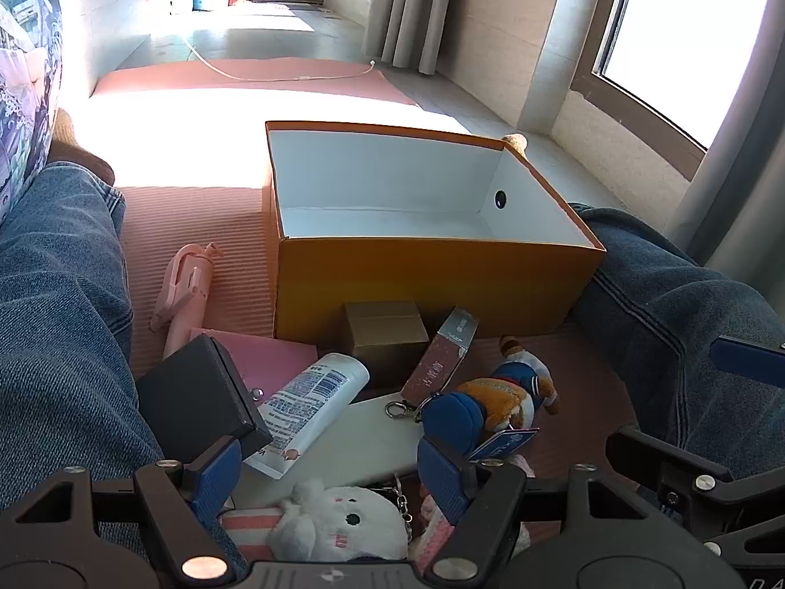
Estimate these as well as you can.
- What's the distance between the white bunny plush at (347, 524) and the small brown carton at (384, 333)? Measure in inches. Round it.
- around 6 inches
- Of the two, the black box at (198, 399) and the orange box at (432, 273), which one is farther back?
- the orange box
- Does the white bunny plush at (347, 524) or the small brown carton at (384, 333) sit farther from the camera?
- the small brown carton
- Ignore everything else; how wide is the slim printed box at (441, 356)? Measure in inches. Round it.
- around 1 inch
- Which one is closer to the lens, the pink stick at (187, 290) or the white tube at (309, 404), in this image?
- the white tube
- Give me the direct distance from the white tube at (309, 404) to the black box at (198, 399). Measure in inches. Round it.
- around 3 inches
